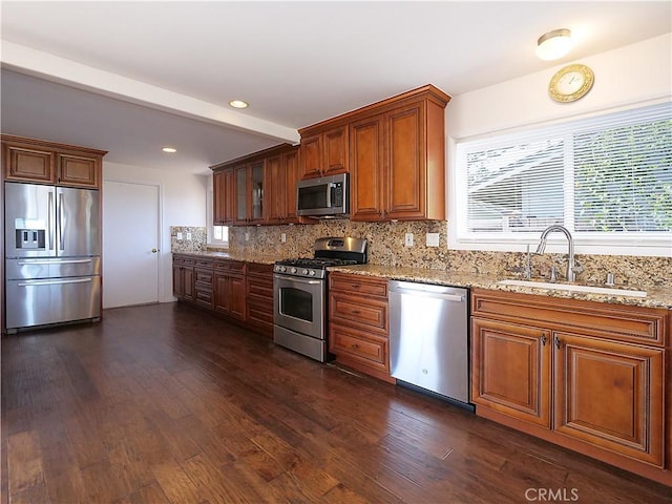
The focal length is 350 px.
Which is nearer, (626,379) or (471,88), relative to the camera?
(626,379)

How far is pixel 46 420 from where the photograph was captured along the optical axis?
218 centimetres

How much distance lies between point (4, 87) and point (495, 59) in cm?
365

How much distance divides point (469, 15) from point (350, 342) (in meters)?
2.44

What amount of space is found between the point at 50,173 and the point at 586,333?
5594 millimetres

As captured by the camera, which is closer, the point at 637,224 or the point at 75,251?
the point at 637,224

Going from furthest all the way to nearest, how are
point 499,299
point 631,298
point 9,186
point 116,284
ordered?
point 116,284 → point 9,186 → point 499,299 → point 631,298

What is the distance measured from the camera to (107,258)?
544cm

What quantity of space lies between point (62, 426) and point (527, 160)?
144 inches

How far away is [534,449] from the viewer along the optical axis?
1.91 meters

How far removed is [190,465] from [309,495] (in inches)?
25.6

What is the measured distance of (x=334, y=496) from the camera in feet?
5.14

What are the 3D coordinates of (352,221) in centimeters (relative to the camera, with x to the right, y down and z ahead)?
(17, -32, 363)

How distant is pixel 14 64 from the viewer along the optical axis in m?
2.13

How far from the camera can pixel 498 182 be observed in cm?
282

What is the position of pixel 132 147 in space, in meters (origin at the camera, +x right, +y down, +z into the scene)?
(-2.63, -1.35, 4.49)

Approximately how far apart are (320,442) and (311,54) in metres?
2.37

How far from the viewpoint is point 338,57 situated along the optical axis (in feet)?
7.43

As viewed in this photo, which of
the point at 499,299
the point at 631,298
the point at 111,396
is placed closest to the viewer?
the point at 631,298

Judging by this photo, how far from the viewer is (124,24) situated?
75.5 inches

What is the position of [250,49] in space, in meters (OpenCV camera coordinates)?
(-0.54, -1.27, 2.18)

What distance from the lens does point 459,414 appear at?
230 cm
